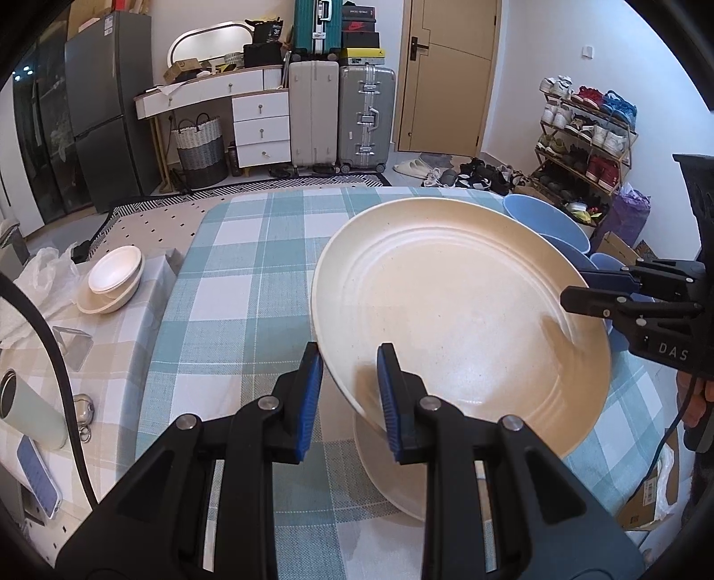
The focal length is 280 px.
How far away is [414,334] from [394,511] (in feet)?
0.624

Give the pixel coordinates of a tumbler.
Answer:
(27,415)

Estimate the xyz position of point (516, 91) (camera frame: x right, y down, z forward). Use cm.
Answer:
(171.9, -196.0, 194.0)

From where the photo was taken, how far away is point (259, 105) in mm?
1600

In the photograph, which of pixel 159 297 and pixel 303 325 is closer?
pixel 303 325

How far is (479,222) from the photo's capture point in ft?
0.769

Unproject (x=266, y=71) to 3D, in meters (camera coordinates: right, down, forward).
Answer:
(-0.595, -1.470, 1.450)

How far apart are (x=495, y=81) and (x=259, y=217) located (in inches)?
124.09

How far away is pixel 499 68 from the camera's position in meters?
1.997

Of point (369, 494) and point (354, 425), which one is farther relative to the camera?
point (354, 425)

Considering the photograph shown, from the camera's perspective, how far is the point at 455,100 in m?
2.302

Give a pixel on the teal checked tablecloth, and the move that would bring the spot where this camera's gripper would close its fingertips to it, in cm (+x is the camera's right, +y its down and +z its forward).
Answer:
(250, 277), offset (-16.5, -4.0, 30.1)

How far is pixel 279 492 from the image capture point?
0.205 metres

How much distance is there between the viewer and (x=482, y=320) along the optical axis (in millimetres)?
193

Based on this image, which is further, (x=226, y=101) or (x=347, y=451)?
(x=226, y=101)

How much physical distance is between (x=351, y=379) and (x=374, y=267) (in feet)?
0.285

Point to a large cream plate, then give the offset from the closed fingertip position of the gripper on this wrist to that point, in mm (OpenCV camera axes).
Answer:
[460,321], offset (81, -4, 60)

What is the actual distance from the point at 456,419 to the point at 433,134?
10.175 ft

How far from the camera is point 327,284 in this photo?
16.9 centimetres

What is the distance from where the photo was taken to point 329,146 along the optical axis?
1940mm

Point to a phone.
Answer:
[38, 473]
